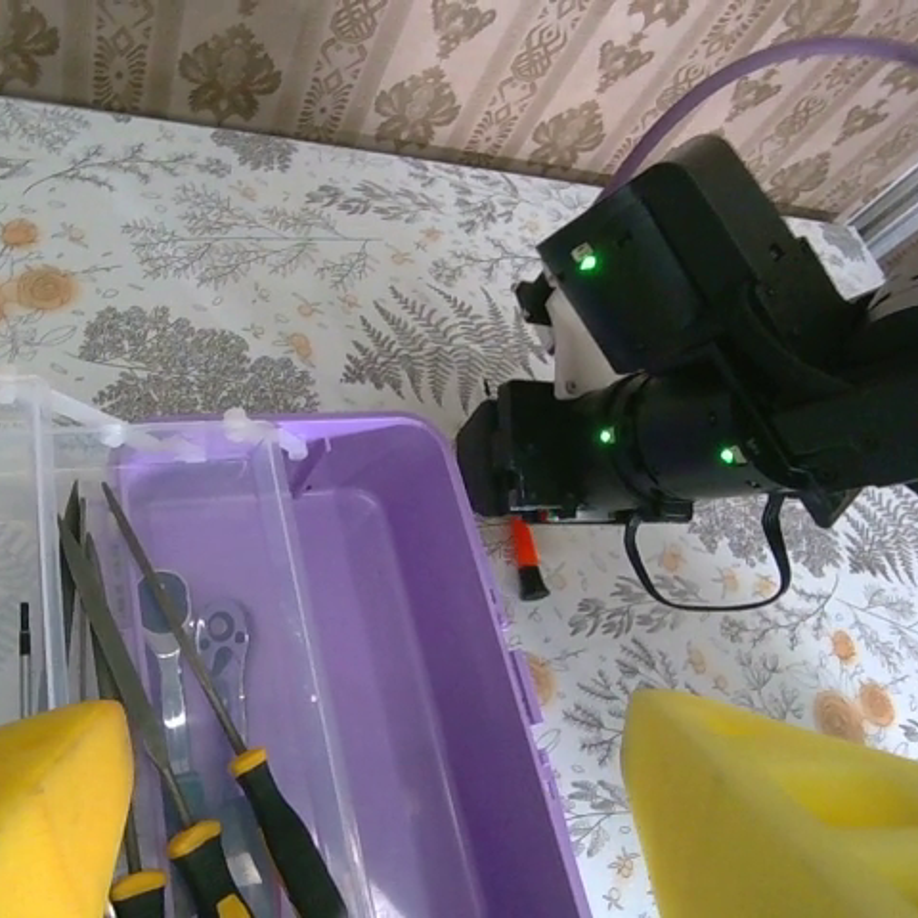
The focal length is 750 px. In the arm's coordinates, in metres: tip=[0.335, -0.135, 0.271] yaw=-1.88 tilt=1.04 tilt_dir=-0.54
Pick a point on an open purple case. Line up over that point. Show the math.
Open purple case: pixel (396, 572)
Going straight down, the gripper lands at: (180, 838)
Error right in the image ~ 0.109 m
Error up in the image ~ 0.133 m
Image right, in the arm's axes = (cos(yaw), sin(yaw)) = (cos(-1.88), sin(-1.88)) = (-0.304, -0.953)
Image up, in the arm's axes = (-sin(yaw), cos(yaw)) = (0.953, -0.304)
Move = error right * image right + error up * image up = 0.109 * (-0.304, -0.953) + 0.133 * (0.953, -0.304) = (0.094, -0.144) m
Goal = tip + move = (0.335, -0.135) + (0.094, -0.144) = (0.429, -0.279) m
Distance to move = sqrt(0.094**2 + (-0.144)**2) = 0.172 m
Lined up to begin with (within 0.02 m)? 0.172 >= 0.02, so no
